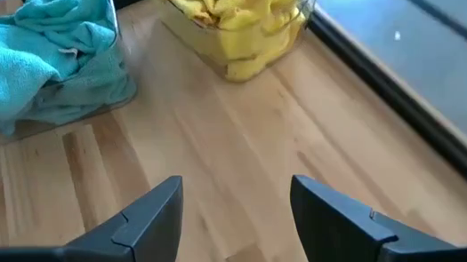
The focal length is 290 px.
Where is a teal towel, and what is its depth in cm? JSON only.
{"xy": [28, 65], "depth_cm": 31.7}
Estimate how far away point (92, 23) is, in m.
0.35
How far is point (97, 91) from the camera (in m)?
0.38
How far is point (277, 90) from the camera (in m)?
0.41
